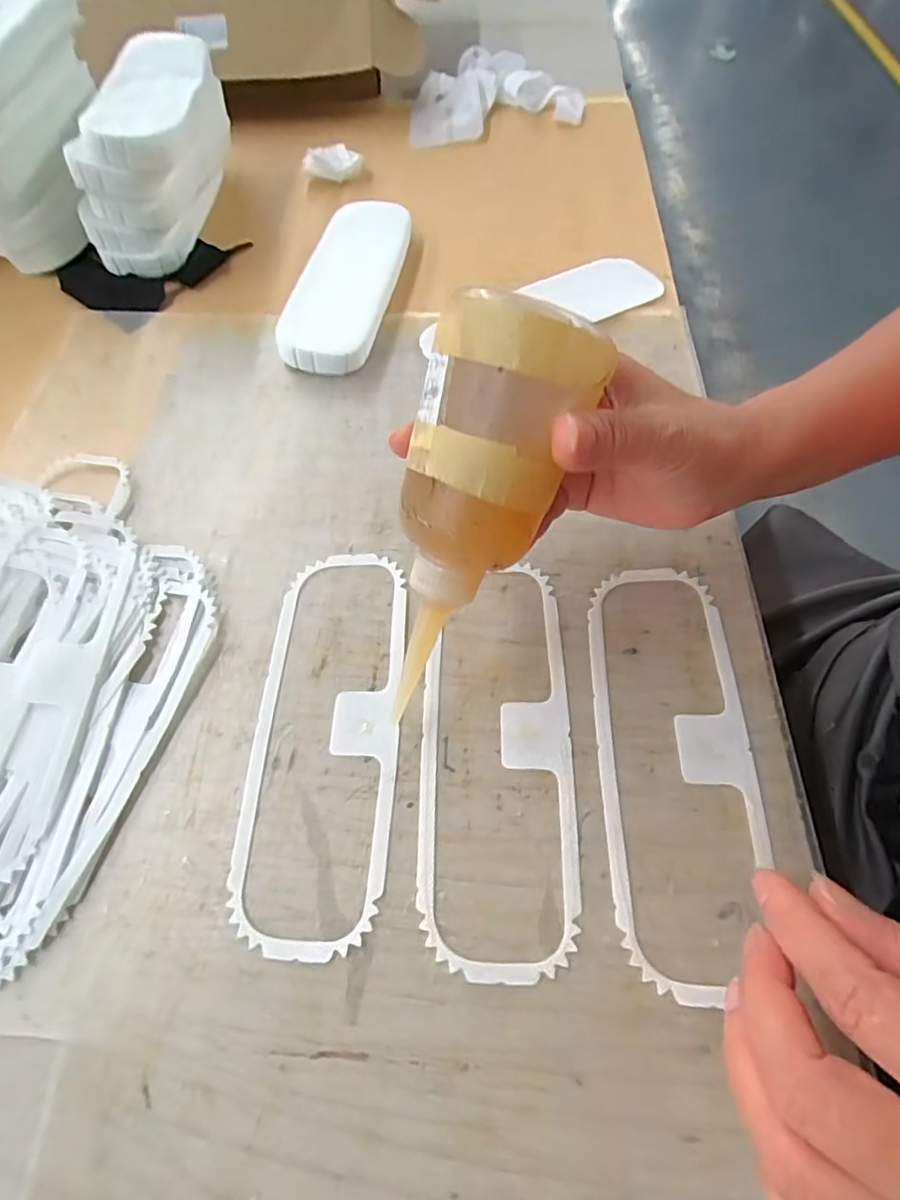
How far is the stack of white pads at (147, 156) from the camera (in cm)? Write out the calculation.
Endpoints: (202, 41), (101, 261)
Real size ~ 19.9 cm
Size in the image = sqrt((202 - 101)**2 + (261 - 41)**2) = 242 px
Focal length ~ 580 px
Depth = focal length * real size / size in the image = 580 * 19.9 / 242 = 47.7 cm
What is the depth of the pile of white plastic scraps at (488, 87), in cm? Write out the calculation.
Endpoints: (409, 120), (582, 94)
Real size ~ 18.3 cm
Size in the image = sqrt((582 - 409)**2 + (120 - 94)**2) = 175 px
Depth = focal length * real size / size in the image = 580 * 18.3 / 175 = 60.7 cm
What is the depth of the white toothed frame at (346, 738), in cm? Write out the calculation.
Endpoints: (344, 554), (297, 962)
Real size ~ 19.8 cm
Size in the image = sqrt((344 - 297)**2 + (962 - 554)**2) = 411 px
Depth = focal length * real size / size in the image = 580 * 19.8 / 411 = 27.9 cm
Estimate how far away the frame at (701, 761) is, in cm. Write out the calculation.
Endpoints: (659, 568), (706, 1010)
Real size ~ 20.5 cm
Size in the image = sqrt((706 - 659)**2 + (1010 - 568)**2) = 444 px
Depth = focal length * real size / size in the image = 580 * 20.5 / 444 = 26.8 cm
